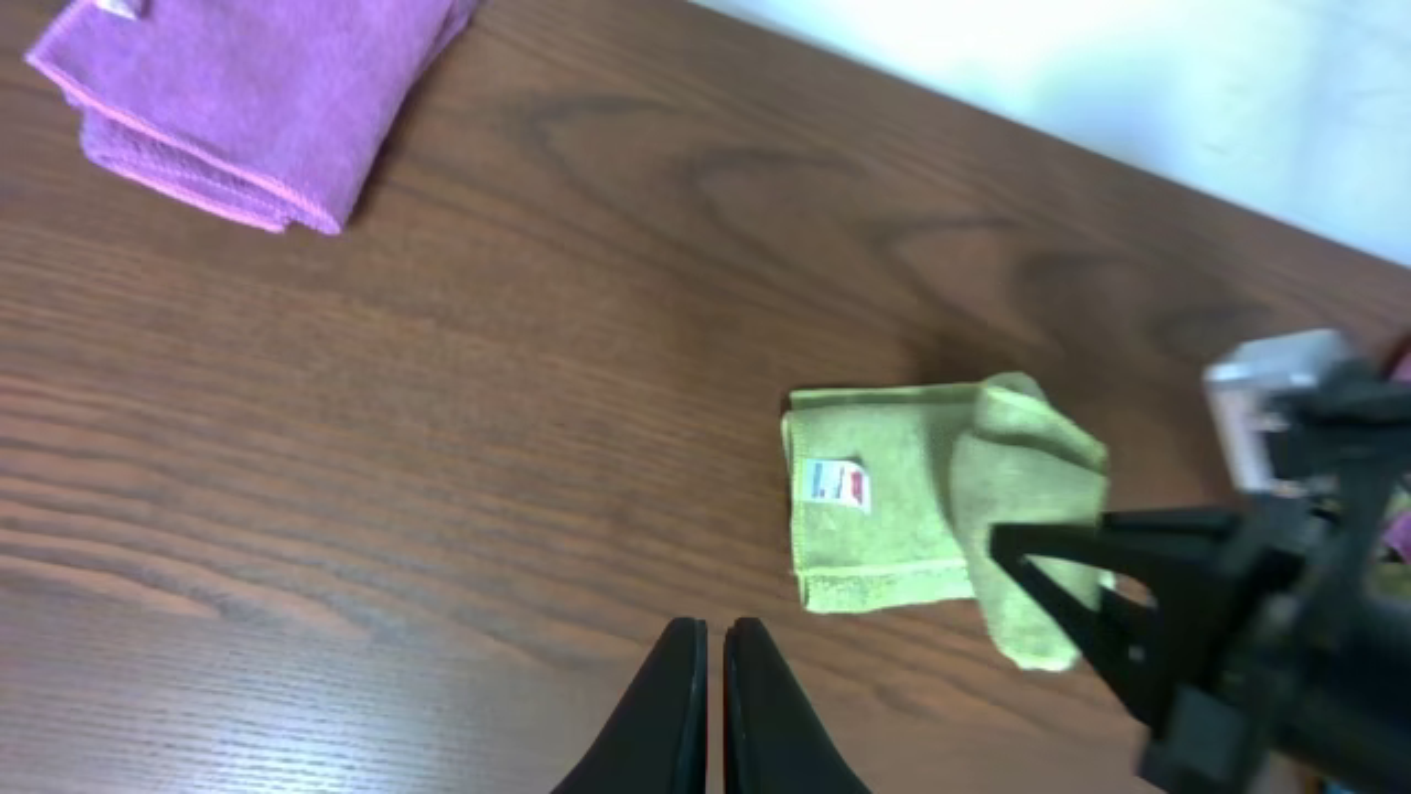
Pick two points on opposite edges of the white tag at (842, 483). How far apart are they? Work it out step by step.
Physical size ≈ 3.5 cm
Opposite edges: (803, 477), (870, 488)
Apparent size = √((870 - 803)² + (488 - 477)²) = 68 px
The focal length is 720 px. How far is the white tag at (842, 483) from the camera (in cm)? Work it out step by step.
Distance from the camera = focal length × physical size / apparent size = 720 × 3.5 / 68 = 37.1 cm
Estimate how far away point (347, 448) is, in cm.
31.7
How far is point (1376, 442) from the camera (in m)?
0.179
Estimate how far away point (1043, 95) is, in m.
0.443
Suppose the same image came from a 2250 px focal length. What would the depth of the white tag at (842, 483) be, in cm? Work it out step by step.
Distance from the camera = focal length × physical size / apparent size = 2250 × 3.5 / 68 = 115.8 cm
